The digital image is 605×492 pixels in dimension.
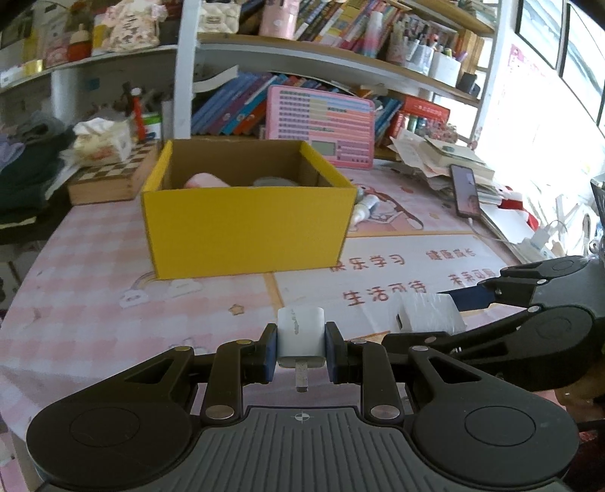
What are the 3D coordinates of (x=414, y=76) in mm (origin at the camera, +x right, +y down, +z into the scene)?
(326, -545, 655)

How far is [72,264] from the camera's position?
0.303 m

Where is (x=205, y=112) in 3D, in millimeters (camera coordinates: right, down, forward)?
(-271, -411, 671)

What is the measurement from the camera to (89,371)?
0.202m

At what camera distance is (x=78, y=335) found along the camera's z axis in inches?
8.94

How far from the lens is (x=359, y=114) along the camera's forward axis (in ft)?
2.403

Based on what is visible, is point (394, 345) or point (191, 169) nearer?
point (394, 345)

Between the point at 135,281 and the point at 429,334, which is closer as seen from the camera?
the point at 429,334

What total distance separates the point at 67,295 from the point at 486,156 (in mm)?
1740

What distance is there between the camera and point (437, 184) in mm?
695

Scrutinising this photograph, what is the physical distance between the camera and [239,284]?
33.7cm

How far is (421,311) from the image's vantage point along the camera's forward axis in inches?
7.47

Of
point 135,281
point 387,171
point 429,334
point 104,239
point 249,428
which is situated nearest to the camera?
point 249,428

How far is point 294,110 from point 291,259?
0.511 meters

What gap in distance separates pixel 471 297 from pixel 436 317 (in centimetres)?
4.0

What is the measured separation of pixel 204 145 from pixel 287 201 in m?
0.231

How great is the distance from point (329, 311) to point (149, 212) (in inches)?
9.02

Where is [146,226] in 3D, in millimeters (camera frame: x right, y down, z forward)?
(-167, -37, 268)

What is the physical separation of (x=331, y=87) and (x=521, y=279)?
0.765m

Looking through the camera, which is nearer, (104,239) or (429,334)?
(429,334)

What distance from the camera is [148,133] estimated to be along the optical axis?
62.8 cm

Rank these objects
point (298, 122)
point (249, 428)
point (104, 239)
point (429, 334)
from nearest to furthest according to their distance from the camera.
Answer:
point (249, 428) < point (429, 334) < point (104, 239) < point (298, 122)

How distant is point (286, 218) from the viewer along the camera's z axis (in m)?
0.317
